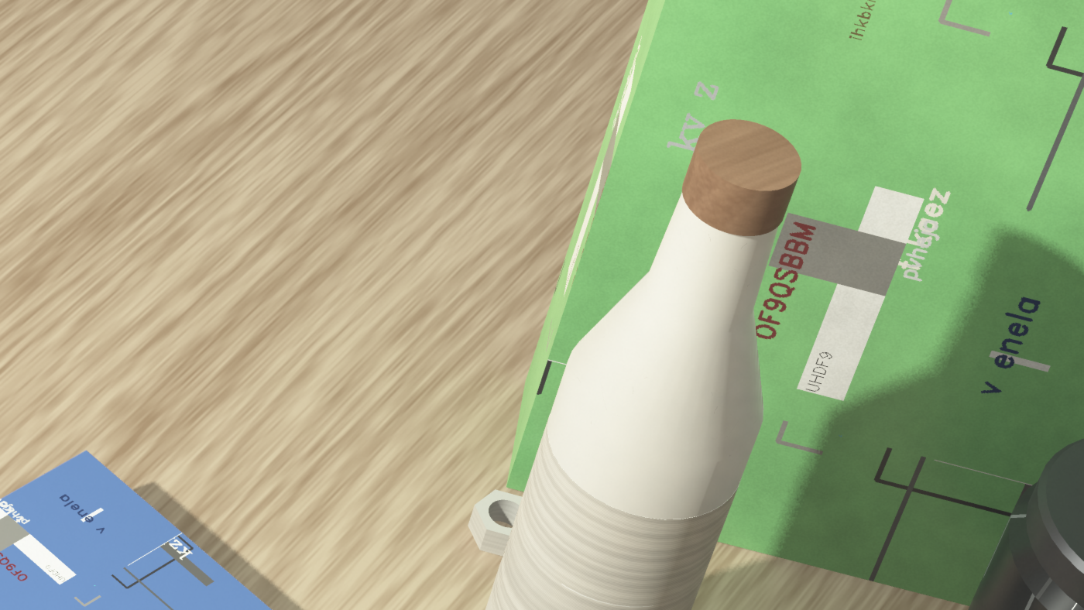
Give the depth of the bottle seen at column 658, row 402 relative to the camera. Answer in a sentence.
The bottle seen at column 658, row 402 sits 1.11 m from the camera.
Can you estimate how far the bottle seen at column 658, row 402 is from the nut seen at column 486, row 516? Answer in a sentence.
In the real scene, the nut seen at column 486, row 516 and the bottle seen at column 658, row 402 are separated by 0.17 m, point to point.
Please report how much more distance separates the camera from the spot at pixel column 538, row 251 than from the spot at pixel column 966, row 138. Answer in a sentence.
Relative to the spot at pixel column 966, row 138, the spot at pixel column 538, row 251 is further back by 0.21 m.
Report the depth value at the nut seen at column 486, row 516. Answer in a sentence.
The nut seen at column 486, row 516 lies at roughly 1.27 m from the camera.
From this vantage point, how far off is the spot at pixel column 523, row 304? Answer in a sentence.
As far as I can tell, the spot at pixel column 523, row 304 is 1.37 m from the camera.
